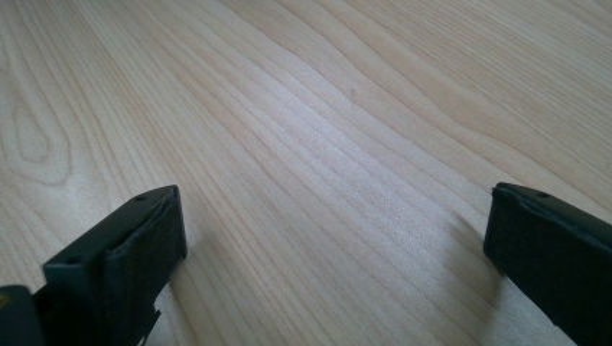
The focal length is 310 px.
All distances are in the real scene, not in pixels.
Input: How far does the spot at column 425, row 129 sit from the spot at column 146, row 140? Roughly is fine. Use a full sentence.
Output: Measured point to point, the spot at column 146, row 140 and the spot at column 425, row 129 are 4 inches apart.
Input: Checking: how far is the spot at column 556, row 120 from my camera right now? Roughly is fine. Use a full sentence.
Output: As far as I can tell, the spot at column 556, row 120 is 5 inches from the camera.
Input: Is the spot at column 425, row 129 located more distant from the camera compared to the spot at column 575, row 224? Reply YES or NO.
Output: YES
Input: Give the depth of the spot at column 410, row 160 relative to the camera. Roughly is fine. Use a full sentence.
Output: The camera is separated from the spot at column 410, row 160 by 5 inches.
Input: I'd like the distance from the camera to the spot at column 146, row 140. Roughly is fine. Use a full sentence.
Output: Relative to the camera, the spot at column 146, row 140 sits at a depth of 5 inches.
